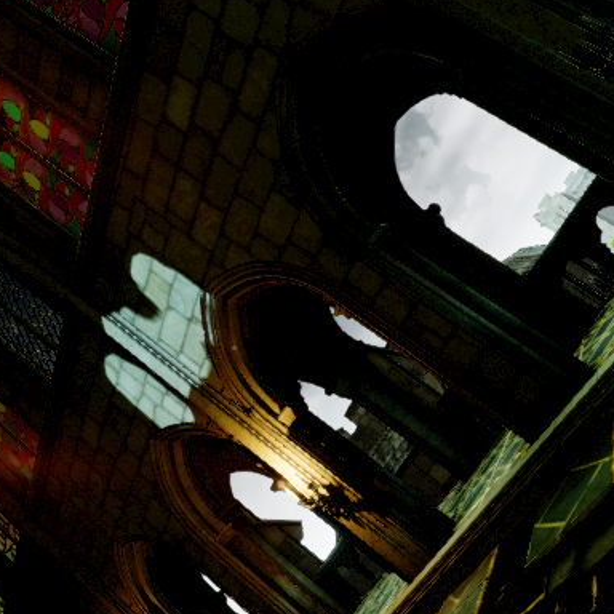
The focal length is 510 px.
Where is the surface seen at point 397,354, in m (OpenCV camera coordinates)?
(1.99, 1.08, 10.86)

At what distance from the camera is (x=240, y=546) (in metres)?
8.69

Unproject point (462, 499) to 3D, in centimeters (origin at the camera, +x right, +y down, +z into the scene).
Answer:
(258, 321, 790)

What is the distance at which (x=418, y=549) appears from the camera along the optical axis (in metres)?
6.54

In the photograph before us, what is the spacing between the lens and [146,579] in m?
10.4

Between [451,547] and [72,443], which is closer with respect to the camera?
[451,547]

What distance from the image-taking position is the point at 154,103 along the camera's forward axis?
23.8ft

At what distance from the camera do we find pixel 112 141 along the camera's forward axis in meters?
7.70

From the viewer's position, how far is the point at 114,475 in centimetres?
957

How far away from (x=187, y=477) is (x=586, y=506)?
725 cm

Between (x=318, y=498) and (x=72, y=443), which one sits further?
(x=72, y=443)

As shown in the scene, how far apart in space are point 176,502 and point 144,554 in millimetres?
2559

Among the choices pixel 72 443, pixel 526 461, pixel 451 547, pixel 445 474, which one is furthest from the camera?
pixel 445 474

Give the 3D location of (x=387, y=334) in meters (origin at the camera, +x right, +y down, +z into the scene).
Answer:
(1.02, 0.38, 6.24)

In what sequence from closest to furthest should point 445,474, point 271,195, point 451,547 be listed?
point 451,547, point 271,195, point 445,474

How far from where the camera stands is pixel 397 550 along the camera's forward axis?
21.5 ft

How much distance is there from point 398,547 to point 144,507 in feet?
16.5

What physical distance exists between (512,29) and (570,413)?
3.56 m

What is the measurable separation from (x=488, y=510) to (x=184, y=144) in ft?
19.2

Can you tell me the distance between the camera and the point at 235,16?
639 cm

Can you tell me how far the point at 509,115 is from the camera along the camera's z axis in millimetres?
5498

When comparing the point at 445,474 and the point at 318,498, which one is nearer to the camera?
the point at 318,498

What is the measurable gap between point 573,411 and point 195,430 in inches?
230
